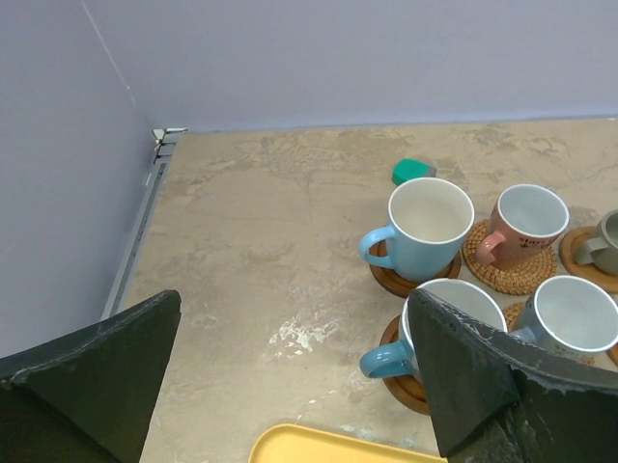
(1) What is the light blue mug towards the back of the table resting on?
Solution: It is resting on a round brown coaster.
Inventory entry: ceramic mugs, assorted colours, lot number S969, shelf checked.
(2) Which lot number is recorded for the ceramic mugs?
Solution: S969
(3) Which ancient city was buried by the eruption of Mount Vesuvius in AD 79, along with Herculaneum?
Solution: Pompeii
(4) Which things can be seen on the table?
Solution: There are several mugs, round coasters, a small green object and part of a yellow item.
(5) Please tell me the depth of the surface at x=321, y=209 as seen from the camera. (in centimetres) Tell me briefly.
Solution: Depth: 51.9 centimetres.
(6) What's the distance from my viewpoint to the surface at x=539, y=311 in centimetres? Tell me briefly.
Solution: Roughly 35.2 centimetres from the viewpoint.
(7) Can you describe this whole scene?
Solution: A robot gripper's dark fingers reach in over a beige tabletop set against plain pale walls. Several mugs with white insides stand on round coasters to the right, with a small green object behind them. The edge of a yellow item shows at the bottom.
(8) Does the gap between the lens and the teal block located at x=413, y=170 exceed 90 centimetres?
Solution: no
